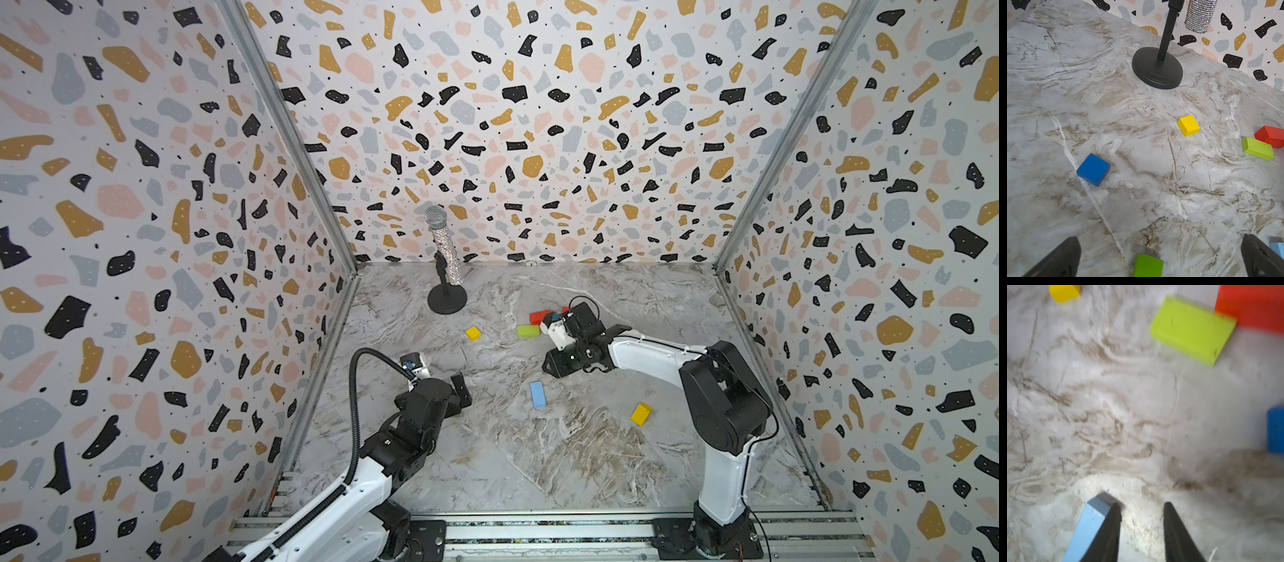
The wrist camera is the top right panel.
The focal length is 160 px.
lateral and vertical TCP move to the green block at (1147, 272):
Left: 0.01 metres, down: 0.10 metres
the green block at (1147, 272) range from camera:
0.18 metres
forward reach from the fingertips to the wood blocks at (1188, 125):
0.22 metres
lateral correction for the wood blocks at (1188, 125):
Right
